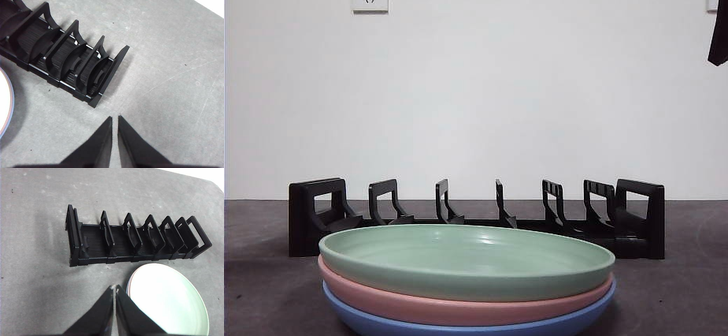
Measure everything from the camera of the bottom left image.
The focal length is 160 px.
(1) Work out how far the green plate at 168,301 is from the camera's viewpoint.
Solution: roughly 405 mm
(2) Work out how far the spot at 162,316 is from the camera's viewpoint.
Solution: roughly 374 mm
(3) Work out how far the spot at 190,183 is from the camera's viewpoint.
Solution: roughly 845 mm
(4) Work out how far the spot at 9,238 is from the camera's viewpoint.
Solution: roughly 352 mm
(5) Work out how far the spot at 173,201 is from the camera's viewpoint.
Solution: roughly 684 mm
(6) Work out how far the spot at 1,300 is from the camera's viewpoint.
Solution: roughly 285 mm
